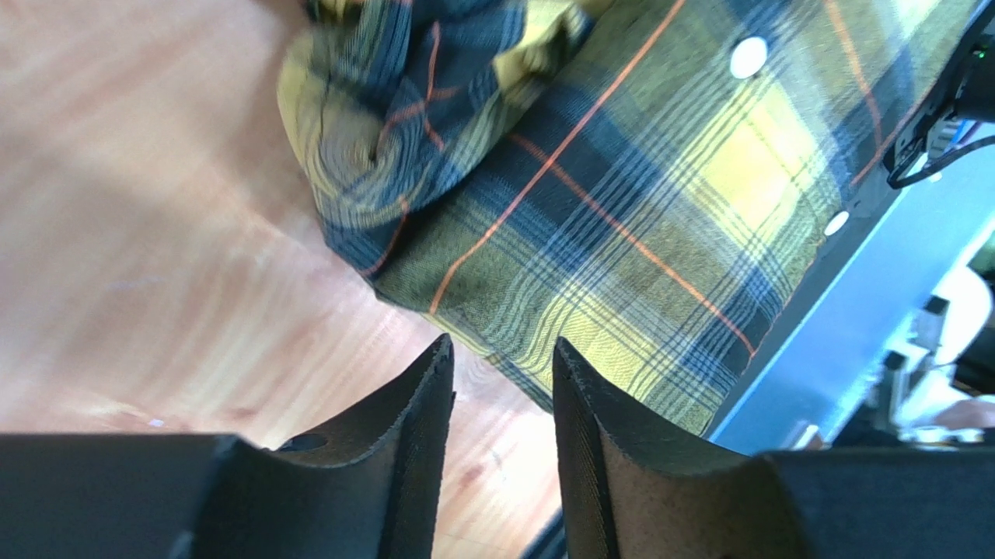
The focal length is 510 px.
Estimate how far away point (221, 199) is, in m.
0.152
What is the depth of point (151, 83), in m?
0.130
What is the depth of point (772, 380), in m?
0.511
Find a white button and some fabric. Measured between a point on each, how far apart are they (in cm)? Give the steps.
White button: at (748, 60), depth ≈ 17.6 cm
Fabric: at (581, 191), depth ≈ 17.9 cm
Gap in the image plane ≈ 7.4 cm
Depth gap = 17.9 − 17.6 = 0.3 cm
Total distance = √(gap in the image plane² + depth gap²) = √(7.4² + 0.3²) = 7.4 cm
